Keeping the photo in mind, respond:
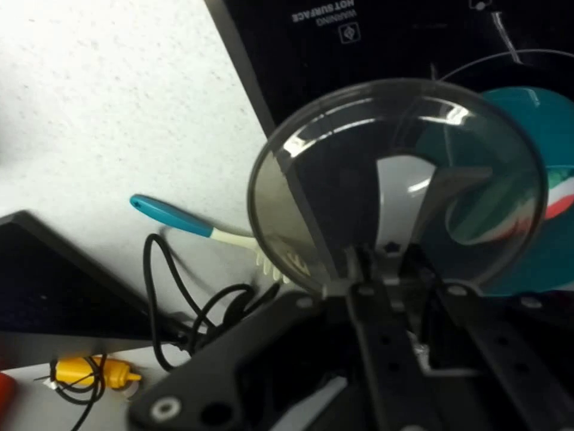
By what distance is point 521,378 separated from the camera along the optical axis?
8.3 cm

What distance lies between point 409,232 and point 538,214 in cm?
4.9

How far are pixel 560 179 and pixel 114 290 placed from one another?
0.434 meters

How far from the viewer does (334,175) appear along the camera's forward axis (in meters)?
0.144

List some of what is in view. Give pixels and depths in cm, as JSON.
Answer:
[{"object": "teal-and-cream brush", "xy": [173, 216], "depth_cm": 37.5}, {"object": "lid", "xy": [345, 180], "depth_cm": 14.5}, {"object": "teal pot", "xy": [568, 137], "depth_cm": 19.8}]

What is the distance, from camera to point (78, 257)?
45.4cm

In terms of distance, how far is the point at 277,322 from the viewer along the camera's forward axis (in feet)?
0.361

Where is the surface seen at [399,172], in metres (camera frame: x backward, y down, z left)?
(-0.135, -0.013, -0.035)

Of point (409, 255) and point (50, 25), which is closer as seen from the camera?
point (409, 255)

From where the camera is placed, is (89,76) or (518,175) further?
(89,76)

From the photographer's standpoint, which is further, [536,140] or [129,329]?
[129,329]

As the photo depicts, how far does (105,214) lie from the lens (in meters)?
0.398

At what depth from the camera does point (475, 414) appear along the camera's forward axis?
83 mm

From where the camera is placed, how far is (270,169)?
5.89 inches

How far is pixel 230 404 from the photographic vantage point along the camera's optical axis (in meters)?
0.087

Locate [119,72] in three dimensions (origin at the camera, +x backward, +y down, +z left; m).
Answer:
(-0.278, -0.090, 0.104)

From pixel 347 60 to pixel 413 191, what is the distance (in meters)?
0.136

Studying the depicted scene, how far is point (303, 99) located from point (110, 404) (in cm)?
62.7
